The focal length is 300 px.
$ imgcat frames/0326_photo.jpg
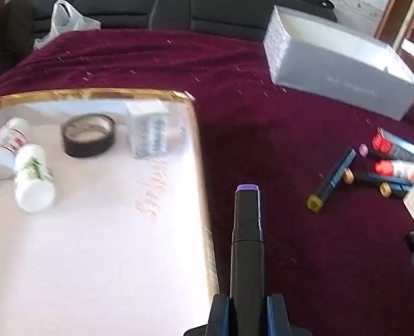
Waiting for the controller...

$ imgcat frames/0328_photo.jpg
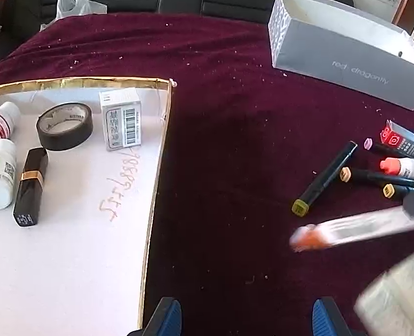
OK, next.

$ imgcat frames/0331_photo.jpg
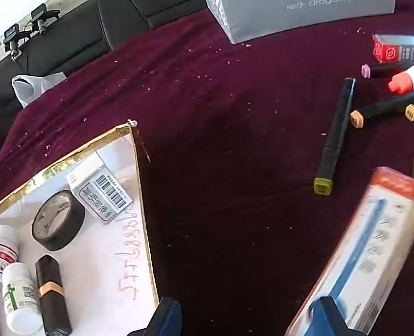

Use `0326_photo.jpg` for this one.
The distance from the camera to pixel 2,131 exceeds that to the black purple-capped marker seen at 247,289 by 136 millimeters.
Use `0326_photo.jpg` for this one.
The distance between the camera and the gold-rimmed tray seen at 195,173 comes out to 224 millimeters.
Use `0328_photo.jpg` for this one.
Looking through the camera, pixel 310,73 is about 458 millimeters away.
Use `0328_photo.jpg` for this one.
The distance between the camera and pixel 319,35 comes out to 399 millimeters.
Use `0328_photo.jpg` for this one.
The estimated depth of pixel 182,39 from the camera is 496 millimeters.
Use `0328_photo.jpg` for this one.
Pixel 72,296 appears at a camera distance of 165 millimeters.
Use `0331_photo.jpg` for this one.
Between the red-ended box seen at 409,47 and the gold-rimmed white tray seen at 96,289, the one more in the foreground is the gold-rimmed white tray.
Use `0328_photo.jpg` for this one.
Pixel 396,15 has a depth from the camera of 1306 millimeters.
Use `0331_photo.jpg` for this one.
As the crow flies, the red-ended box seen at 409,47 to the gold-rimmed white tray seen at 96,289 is 393 millimeters.
